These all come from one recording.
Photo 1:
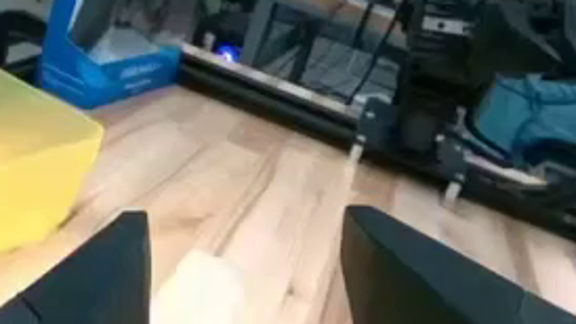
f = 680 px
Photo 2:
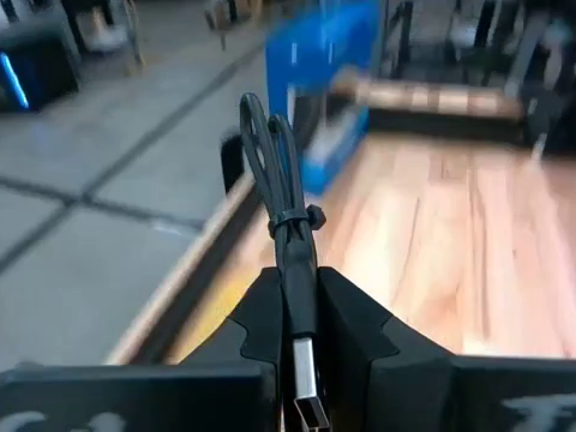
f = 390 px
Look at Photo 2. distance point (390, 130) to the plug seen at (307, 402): 55.8 centimeters
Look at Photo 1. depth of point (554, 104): 238.7 centimeters
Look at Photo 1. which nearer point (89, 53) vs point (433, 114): Point (89, 53)
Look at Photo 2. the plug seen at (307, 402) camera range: 7.6 centimeters
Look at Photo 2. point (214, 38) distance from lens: 385.3 centimeters
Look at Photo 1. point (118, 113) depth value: 63.9 centimeters
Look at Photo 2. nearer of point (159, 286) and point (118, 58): Point (159, 286)
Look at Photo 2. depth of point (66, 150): 228.7 centimeters
